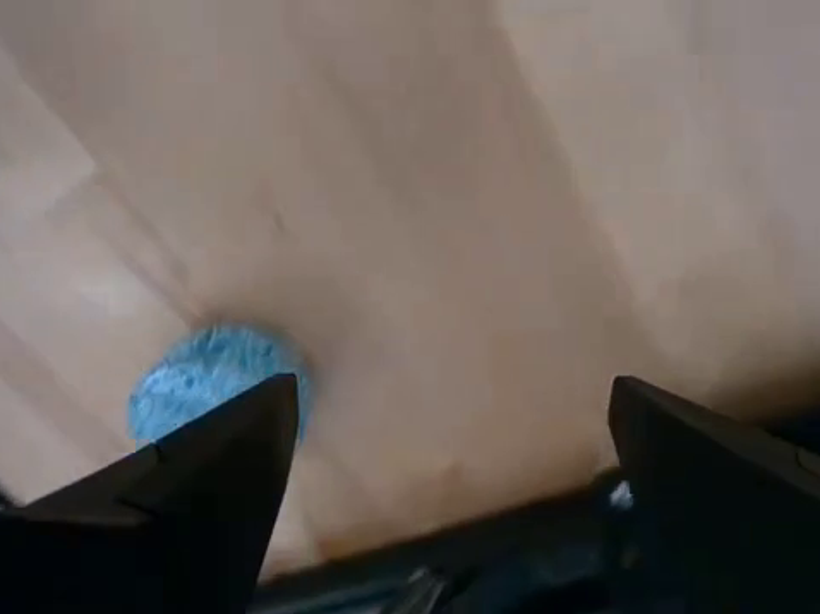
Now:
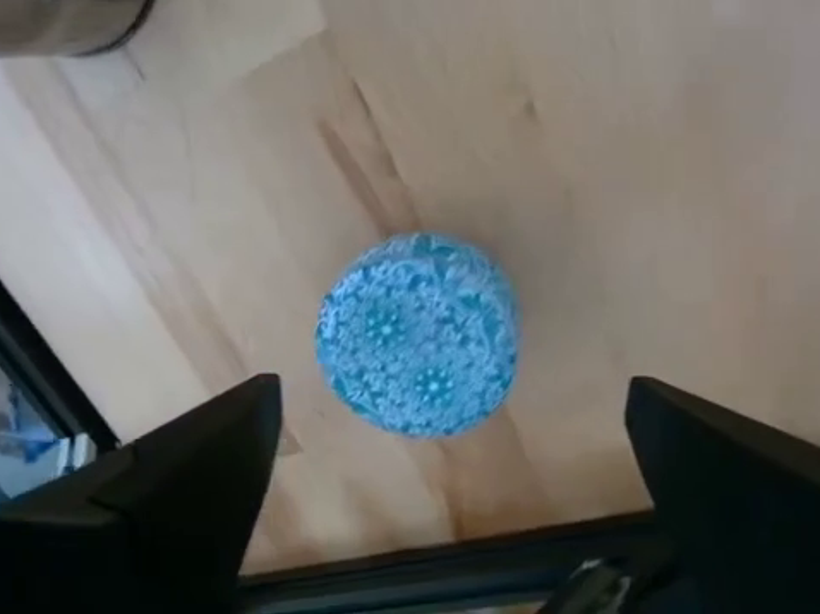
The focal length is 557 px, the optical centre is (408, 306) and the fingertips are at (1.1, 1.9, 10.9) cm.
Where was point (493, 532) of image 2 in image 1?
[350, 550]
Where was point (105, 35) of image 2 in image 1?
out of view
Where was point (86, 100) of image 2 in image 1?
out of view
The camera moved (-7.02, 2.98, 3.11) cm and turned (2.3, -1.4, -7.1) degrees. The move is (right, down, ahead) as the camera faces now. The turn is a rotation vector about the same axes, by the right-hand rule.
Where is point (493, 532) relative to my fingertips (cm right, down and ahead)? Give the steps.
Same point in image 1: (350, 550)
Lens distortion: small
Corrected for the turn = (350, 550) rotated by (-2.3, 1.4, 7.1) degrees = (331, 568)
Parallax in x = 331 - 493 = -162 px
Pixels from centre = 331 - 408 = -77 px
Depth = (focal length * move right - pixels from centre * move ahead) / parallax = (557 * (-7.02) - (-77) * 3.11) / (-162) = (-3910.14 - (-239.47)) / (-162) = -3670.67 / (-162) = 22.7 cm
Right of the camera = (x - centre x) * depth / focal length = (493 - 408) * 22.7 / 557 = 3.5 cm
Down from the camera = (y - centre y) * depth / focal length = (532 - 306) * 22.7 / 557 = 9.2 cm
From the fingertips = (right, down, depth) - fingertips = (3.5, 9.2, 22.7) - (1.1, 1.9, 10.9) = (2.4, 7.3, 11.8) cm
Between the fingers? no
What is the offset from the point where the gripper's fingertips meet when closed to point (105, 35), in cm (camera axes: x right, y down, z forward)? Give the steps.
Same point in image 1: out of view, so can't triangulate
Depth: about 16.9 cm
Right of the camera = (x - centre x) * depth / focal length = (105 - 408) * 16.9 / 557 = -9.2 cm
Down from the camera = (y - centre y) * depth / focal length = (35 - 306) * 16.9 / 557 = -8.2 cm
From the fingertips = (right, down, depth) - fingertips = (-9.2, -8.2, 16.9) - (1.1, 1.9, 10.9) = (-10.3, -10.1, 6.0) cm
Between the fingers? no
